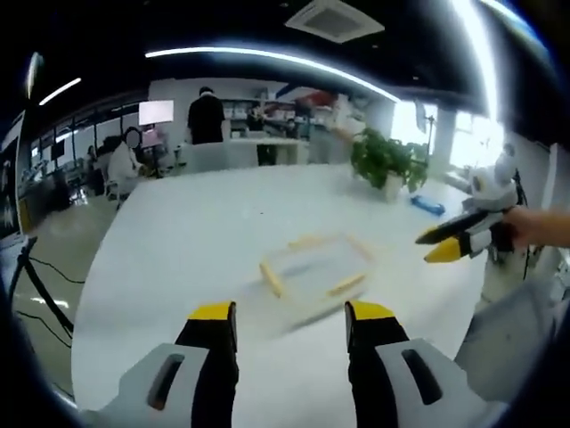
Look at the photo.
The actual distance between the large white round table at x=178, y=259 and point x=333, y=258 is close to 14.3 in.
From the camera's viewpoint, the farther of the green potted plant at x=387, y=165 and point x=230, y=160 is point x=230, y=160.
In this photo, of point x=333, y=258 and point x=183, y=284, the one closer to the camera is point x=183, y=284.
The large white round table at x=178, y=259 lies at roughly 14.9 in from the camera.
From the viewpoint of this photo, point x=178, y=106 is 135.4 in away.
As the crow flies, the green potted plant at x=387, y=165 to point x=257, y=377 is 31.5 in.
In camera coordinates, point x=420, y=272 has a depth of 14.3 in.
